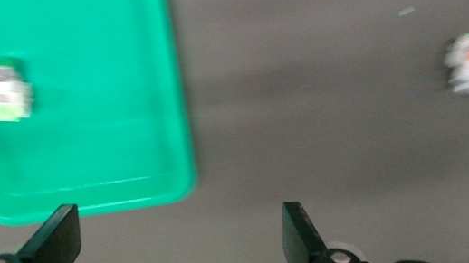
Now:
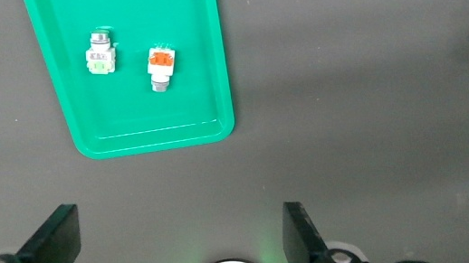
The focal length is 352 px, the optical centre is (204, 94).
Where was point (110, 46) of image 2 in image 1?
[21, 82]
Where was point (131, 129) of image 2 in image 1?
[58, 186]
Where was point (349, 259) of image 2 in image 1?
on the gripper
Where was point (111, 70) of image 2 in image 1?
[24, 114]
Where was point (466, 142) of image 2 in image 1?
out of view
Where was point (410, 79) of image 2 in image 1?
[417, 123]
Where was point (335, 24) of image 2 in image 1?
[329, 56]
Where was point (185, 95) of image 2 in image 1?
[129, 144]
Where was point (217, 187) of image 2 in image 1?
[174, 250]
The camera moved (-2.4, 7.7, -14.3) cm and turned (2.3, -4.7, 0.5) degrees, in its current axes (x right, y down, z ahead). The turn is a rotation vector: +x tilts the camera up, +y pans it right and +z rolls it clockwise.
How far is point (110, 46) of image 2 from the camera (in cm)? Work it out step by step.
In image 1: (21, 82)
Lens distortion: small
Corrected for the turn = (21, 82) rotated by (-2.3, 4.7, -0.5) degrees = (56, 98)
Disparity in x = 56 - 110 = -54 px
Pixels from centre = 56 - 204 = -148 px
Depth = (focal length * move right - pixels from centre * move ahead) / disparity = (352 * (-2.4) - (-148) * (-14.3)) / (-54) = (-844.8 - 2116.4) / (-54) = -2961.2 / (-54) = 54.8 cm
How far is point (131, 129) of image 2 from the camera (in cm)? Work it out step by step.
In image 1: (58, 186)
Lens distortion: small
Corrected for the turn = (58, 186) rotated by (-2.3, 4.7, -0.5) degrees = (90, 199)
Disparity in y = 199 - 129 = 70 px
Pixels from centre = 199 - 94 = 105 px
Depth = (focal length * move down - pixels from centre * move ahead) / disparity = (352 * 7.7 - 105 * (-14.3)) / 70 = (2710.4 - (-1501.5)) / 70 = 4211.9 / 70 = 60.2 cm
